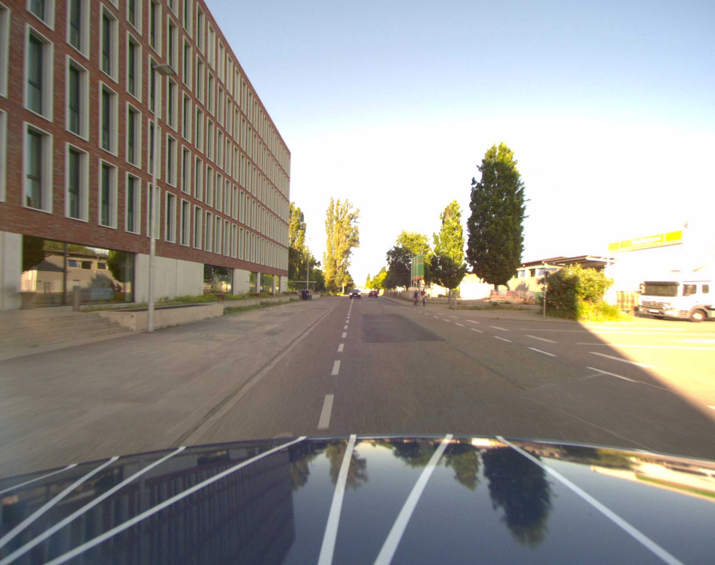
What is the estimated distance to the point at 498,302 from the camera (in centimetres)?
2471

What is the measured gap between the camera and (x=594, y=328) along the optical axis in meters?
15.6

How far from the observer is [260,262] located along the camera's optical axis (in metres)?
30.8

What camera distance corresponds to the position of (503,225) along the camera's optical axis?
78.9ft

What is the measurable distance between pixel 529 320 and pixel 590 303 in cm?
408

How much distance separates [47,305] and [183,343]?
1026cm

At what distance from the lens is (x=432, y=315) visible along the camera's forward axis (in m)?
21.5

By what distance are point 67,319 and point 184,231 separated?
11149 millimetres

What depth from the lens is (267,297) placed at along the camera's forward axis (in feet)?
85.1

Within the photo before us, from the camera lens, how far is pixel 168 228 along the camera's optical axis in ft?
56.4

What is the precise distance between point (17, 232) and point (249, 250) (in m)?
18.5

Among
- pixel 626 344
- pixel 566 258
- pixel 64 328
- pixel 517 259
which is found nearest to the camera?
pixel 64 328

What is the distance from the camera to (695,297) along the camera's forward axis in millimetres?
16828

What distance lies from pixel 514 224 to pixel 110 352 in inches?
1062

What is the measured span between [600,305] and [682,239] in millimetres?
16663

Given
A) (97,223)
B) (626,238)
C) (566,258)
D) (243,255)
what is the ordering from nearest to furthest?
(97,223) → (243,255) → (626,238) → (566,258)

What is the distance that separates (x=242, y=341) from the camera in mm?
8710

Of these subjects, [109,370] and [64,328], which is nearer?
[109,370]

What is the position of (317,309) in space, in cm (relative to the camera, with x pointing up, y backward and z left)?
(-209, -2195, 313)

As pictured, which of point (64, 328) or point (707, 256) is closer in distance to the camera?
point (64, 328)

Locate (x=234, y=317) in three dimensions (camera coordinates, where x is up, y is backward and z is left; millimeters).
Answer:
(-1889, -15015, 6550)

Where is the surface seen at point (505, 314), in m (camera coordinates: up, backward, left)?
(-2.57, -22.76, -11.79)

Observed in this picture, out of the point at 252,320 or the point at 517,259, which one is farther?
the point at 517,259
